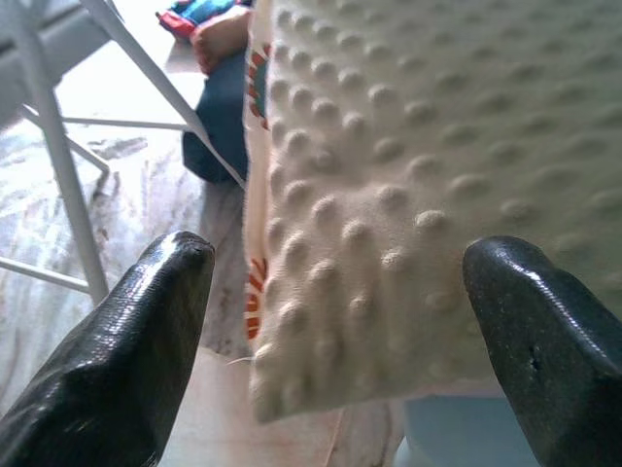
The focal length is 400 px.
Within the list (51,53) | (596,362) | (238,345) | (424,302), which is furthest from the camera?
(238,345)

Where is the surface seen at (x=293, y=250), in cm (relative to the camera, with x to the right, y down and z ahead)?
(-0.6, 0.5, 12.1)

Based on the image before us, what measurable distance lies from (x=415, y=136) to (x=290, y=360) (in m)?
0.079

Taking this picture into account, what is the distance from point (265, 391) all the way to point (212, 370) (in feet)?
2.065

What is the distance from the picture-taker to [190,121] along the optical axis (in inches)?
24.00

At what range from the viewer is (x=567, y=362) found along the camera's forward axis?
6.2 cm

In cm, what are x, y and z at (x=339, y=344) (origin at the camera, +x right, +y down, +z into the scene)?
(0.7, 2.9, 10.4)

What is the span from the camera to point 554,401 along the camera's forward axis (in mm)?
66

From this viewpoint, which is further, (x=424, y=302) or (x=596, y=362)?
(x=424, y=302)

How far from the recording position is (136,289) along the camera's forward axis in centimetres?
7.0

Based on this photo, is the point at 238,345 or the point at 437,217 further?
the point at 238,345

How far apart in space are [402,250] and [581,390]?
0.181 feet

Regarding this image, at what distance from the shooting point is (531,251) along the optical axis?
0.082m

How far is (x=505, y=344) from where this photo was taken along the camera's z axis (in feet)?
0.267

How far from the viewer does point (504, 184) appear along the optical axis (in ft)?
0.370

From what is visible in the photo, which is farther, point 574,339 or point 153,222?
point 153,222

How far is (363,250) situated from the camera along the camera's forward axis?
11.2 centimetres

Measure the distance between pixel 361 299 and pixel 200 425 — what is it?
625 mm

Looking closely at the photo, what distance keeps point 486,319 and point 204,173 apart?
757 millimetres

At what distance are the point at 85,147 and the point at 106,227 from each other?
0.226 m

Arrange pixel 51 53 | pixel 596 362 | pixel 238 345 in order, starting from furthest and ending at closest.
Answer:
pixel 238 345 > pixel 51 53 > pixel 596 362

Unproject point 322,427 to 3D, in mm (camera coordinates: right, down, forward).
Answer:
(12, 287, 583)

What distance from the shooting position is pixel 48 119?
0.434 metres
